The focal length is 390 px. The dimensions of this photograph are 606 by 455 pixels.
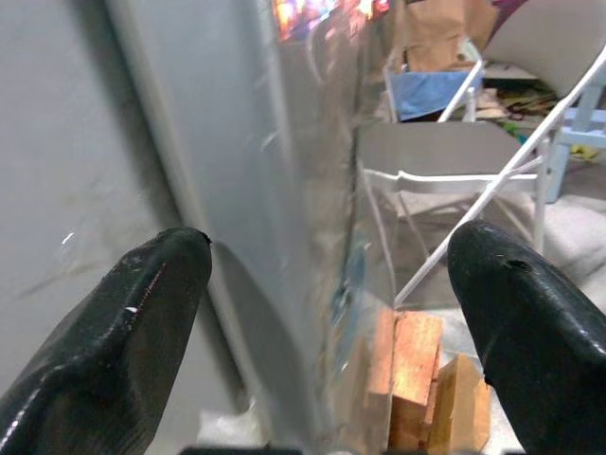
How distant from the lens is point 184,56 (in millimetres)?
86

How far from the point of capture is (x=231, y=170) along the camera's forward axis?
0.099 metres

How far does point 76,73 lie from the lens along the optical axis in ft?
0.261

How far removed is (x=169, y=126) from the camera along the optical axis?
0.088 meters

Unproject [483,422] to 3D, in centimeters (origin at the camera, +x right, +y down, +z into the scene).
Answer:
(35.7, 39.0, 77.4)

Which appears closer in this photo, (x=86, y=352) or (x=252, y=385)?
(x=86, y=352)

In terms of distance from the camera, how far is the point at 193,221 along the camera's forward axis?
9.9 cm

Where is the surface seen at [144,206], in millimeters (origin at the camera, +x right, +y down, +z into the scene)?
(-41, -6, 96)

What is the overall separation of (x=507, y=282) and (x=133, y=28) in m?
0.091

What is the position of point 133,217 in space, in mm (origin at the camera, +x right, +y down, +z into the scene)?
(-44, -3, 97)

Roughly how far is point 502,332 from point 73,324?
0.077 m

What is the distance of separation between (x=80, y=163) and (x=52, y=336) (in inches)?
1.70

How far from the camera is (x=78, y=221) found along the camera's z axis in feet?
0.314

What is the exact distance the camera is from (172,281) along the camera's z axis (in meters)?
0.077

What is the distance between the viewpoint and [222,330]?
11.3cm

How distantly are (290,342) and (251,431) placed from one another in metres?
0.037

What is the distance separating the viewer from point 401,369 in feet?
2.291

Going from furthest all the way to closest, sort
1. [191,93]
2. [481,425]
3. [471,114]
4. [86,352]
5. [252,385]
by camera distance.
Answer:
1. [471,114]
2. [481,425]
3. [252,385]
4. [191,93]
5. [86,352]

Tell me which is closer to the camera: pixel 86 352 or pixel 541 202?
pixel 86 352

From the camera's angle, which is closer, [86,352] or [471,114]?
[86,352]

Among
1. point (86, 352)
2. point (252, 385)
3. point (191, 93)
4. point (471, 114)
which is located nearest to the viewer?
point (86, 352)

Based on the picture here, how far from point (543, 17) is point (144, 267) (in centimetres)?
108.4
